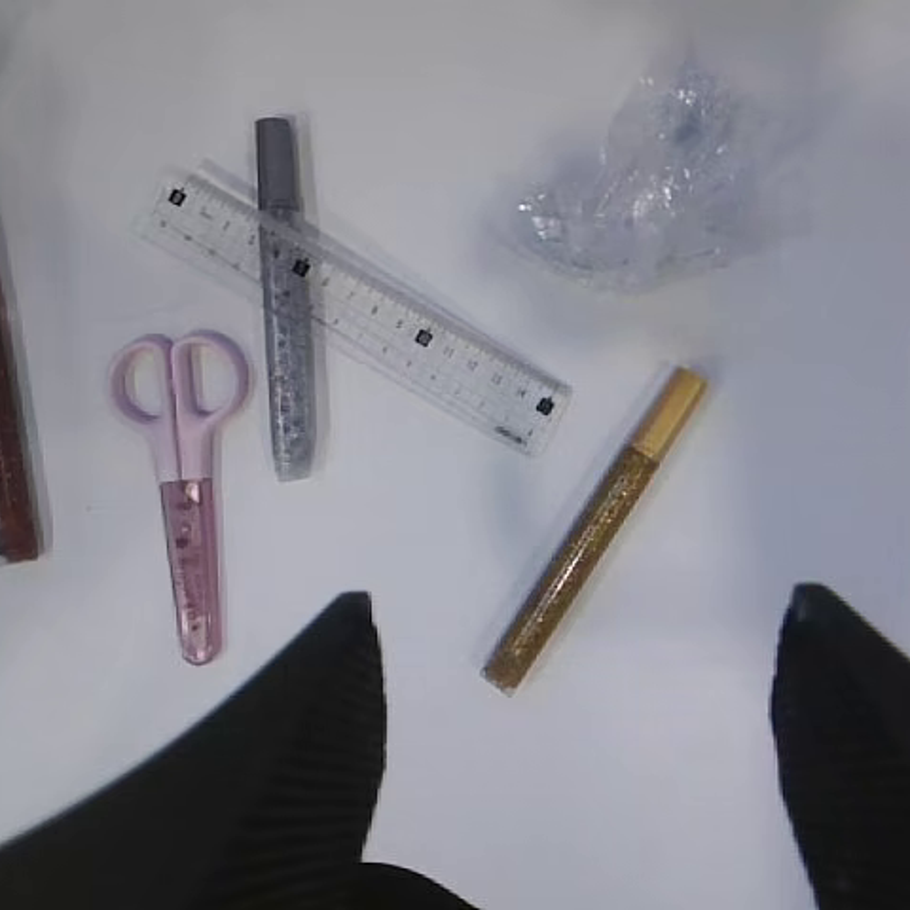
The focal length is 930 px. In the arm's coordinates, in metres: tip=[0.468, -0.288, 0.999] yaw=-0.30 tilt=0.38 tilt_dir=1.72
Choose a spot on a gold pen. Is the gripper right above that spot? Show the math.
Gold pen: pixel (588, 539)
Spot straight below the gripper: (662, 445)
Offset right in the picture ≈ -0.025 m
Offset up in the picture ≈ -0.033 m
Picture right, in the arm's axes = (cos(yaw), sin(yaw)) = (cos(-0.30), sin(-0.30)) = (0.955, -0.296)
Picture up, in the arm's axes = (-sin(yaw), cos(yaw)) = (0.296, 0.955)
Move = offset right × picture right + offset up × picture up = -0.025 × (0.955, -0.296) + (-0.033) × (0.296, 0.955) = (-0.034, -0.024) m
Target = tip + move = (0.468, -0.288) + (-0.034, -0.024) = (0.434, -0.312) m
Length of the move = √((-0.034)² + (-0.024)²) = 0.042 m
Lined up (within 0.02 m)? 0.042 ≥ 0.02, so no
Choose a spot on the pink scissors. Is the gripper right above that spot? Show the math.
Pink scissors: pixel (181, 435)
Spot straight below the gripper: (662, 445)
Offset right in the picture ≈ -0.180 m
Offset up in the picture ≈ 0.000 m
Picture right, in the arm's axes = (cos(yaw), sin(yaw)) = (cos(-0.30), sin(-0.30)) = (0.955, -0.296)
Picture up, in the arm's axes = (-sin(yaw), cos(yaw)) = (0.296, 0.955)
Move = offset right × picture right + offset up × picture up = -0.180 × (0.955, -0.296) + 0.000 × (0.296, 0.955) = (-0.172, 0.053) m
Target = tip + move = (0.468, -0.288) + (-0.172, 0.053) = (0.296, -0.235) m
Length of the move = √((-0.172)² + 0.053²) = 0.180 m
Lined up (within 0.02 m)? 0.180 ≥ 0.02, so no
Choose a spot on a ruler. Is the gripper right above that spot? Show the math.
Ruler: pixel (378, 321)
Spot straight below the gripper: (662, 445)
Offset right in the picture ≈ -0.103 m
Offset up in the picture ≈ 0.042 m
Picture right, in the arm's axes = (cos(yaw), sin(yaw)) = (cos(-0.30), sin(-0.30)) = (0.955, -0.296)
Picture up, in the arm's axes = (-sin(yaw), cos(yaw)) = (0.296, 0.955)
Move = offset right × picture right + offset up × picture up = -0.103 × (0.955, -0.296) + 0.042 × (0.296, 0.955) = (-0.086, 0.071) m
Target = tip + move = (0.468, -0.288) + (-0.086, 0.071) = (0.382, -0.217) m
Length of the move = √((-0.086)² + 0.071²) = 0.112 m
Lined up (within 0.02 m)? 0.112 ≥ 0.02, so no
